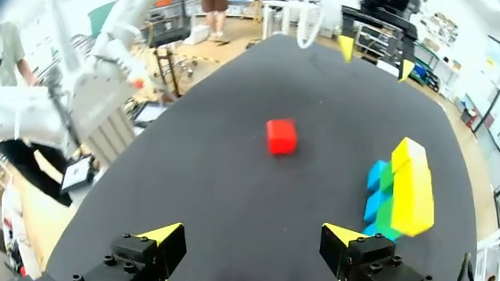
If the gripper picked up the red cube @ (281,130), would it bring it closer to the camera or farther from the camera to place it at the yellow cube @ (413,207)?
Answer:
closer
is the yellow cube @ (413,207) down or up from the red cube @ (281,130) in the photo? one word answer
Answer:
down
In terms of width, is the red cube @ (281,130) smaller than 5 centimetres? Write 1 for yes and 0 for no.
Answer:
1
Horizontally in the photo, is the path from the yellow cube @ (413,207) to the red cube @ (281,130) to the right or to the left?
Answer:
left
